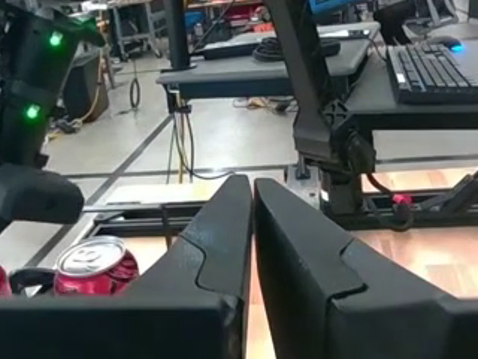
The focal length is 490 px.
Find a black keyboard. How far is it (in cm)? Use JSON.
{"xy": [430, 83], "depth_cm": 93.8}
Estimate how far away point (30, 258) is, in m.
2.366
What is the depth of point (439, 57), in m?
1.130
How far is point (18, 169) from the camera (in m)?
0.347
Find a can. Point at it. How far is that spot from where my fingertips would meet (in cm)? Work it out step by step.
Where the fingertips would meet: pixel (252, 196), depth ≈ 11.0 cm
Can: pixel (99, 269), depth ≈ 35.5 cm
Forward = object depth - fingertip depth = 35.5 - 11.0 = 24.5 cm
Right of the fingertips ≈ -9.0 cm
Down from the fingertips ≈ 9.7 cm
Distance = sqrt(forward^2 + right^2 + down^2) = sqrt(24.5^2 + (-9.0)^2 + 9.7^2) = 27.8 cm
